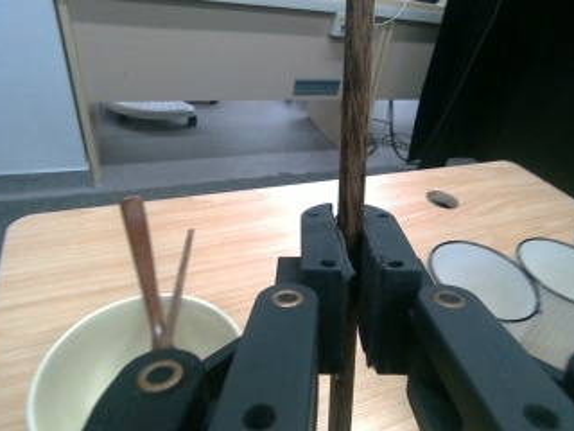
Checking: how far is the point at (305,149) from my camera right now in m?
1.98
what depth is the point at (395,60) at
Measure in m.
1.69
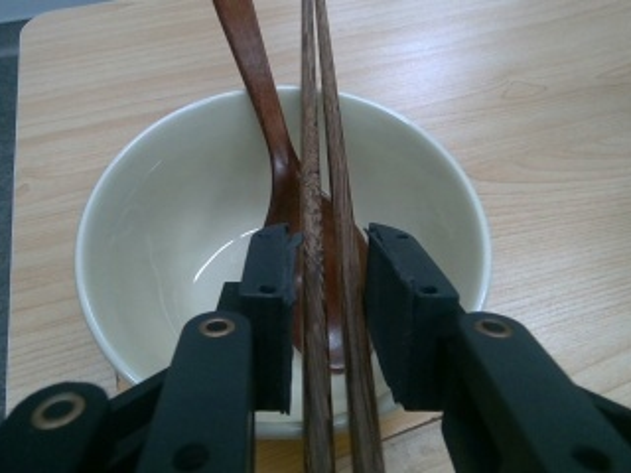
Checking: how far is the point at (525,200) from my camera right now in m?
0.23
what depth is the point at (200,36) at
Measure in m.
0.29
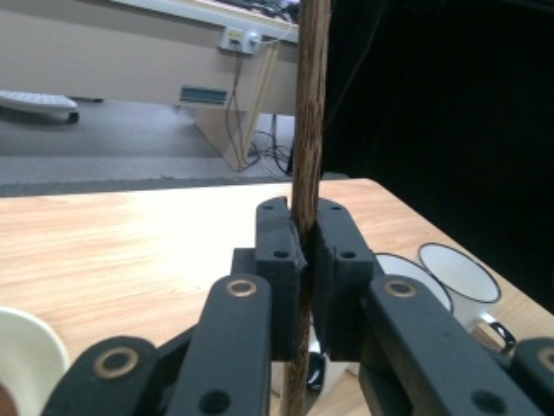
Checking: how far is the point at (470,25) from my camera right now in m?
1.31
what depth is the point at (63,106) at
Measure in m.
1.74
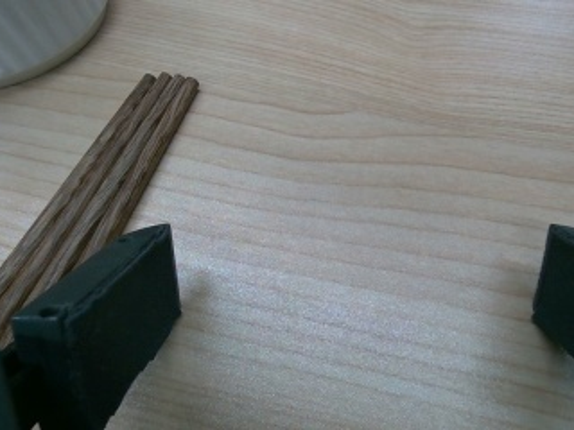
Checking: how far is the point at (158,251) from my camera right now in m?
0.08
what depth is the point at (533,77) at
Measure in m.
0.13
